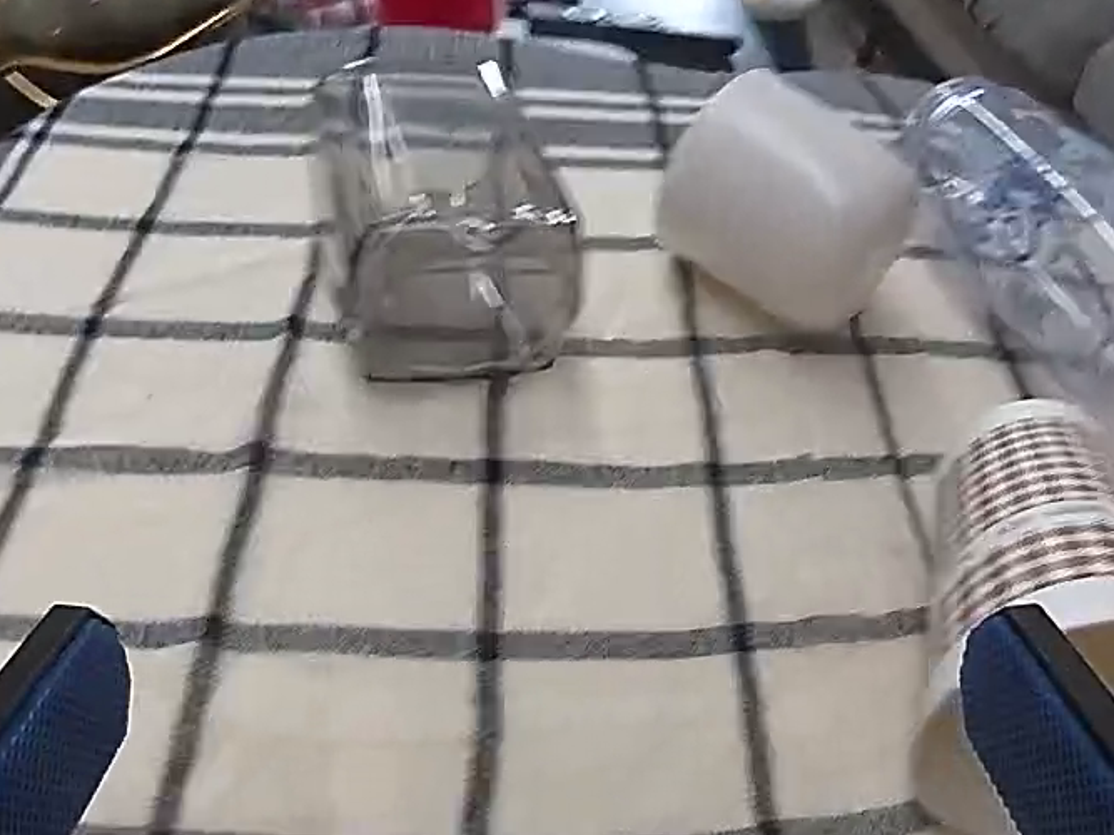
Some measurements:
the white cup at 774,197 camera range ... 30.3cm
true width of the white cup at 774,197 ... 7.7cm
